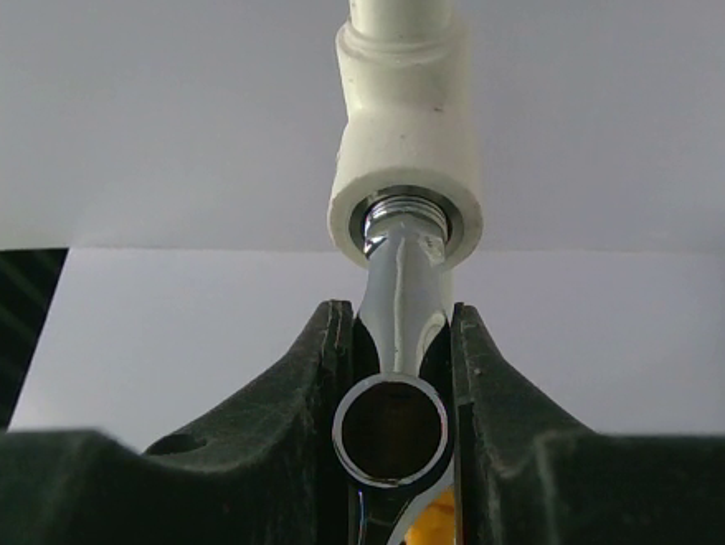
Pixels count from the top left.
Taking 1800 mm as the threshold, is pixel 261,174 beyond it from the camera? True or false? False
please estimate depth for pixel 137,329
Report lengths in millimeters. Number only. 881
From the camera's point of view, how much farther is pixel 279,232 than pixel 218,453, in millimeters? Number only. 804
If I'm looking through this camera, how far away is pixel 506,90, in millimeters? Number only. 606
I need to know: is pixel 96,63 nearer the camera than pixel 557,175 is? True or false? True
